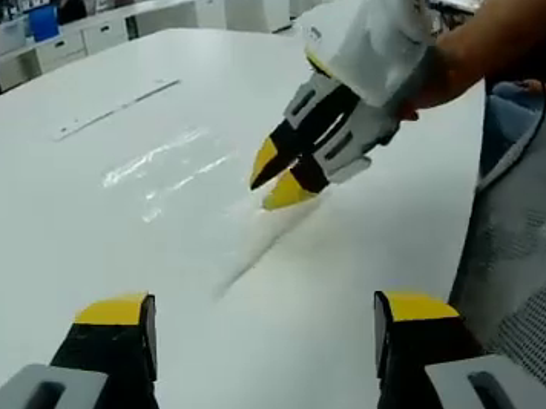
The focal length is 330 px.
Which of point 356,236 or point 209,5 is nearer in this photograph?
point 356,236

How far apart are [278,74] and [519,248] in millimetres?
563

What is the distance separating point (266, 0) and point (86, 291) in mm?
4100

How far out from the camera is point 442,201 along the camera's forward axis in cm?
31.4

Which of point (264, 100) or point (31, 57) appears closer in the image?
point (264, 100)

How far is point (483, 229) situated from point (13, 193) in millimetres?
579

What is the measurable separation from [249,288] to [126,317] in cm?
16.6

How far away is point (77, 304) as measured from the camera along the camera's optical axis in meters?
0.237

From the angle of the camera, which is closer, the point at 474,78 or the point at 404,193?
the point at 474,78

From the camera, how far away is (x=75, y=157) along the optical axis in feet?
1.388

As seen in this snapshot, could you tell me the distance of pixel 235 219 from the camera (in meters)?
0.316

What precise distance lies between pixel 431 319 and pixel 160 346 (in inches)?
7.65

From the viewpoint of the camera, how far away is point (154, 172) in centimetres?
38.4

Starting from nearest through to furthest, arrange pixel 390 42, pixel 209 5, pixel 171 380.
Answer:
1. pixel 390 42
2. pixel 171 380
3. pixel 209 5

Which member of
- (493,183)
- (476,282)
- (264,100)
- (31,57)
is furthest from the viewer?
(31,57)

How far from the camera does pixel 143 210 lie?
0.330m

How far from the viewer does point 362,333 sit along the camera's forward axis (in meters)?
0.218

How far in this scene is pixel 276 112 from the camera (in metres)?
0.496

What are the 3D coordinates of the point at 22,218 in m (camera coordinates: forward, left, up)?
(0.316, 0.307, -0.032)

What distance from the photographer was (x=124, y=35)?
214.5 centimetres

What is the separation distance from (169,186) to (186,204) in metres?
0.043

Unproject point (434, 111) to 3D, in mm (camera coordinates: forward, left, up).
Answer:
(478, -271, 145)

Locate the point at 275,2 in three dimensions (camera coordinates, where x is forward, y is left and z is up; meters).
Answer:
(3.573, -0.044, 2.555)
